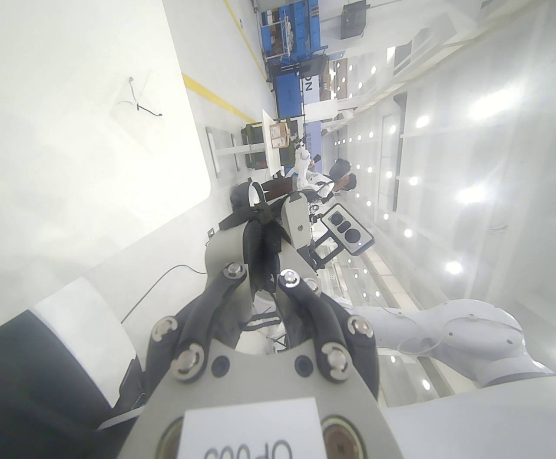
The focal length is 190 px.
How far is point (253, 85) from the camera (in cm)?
385.2
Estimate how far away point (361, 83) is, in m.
6.193
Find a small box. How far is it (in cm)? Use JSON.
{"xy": [279, 131], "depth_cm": 192.9}
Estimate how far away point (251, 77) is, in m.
3.775
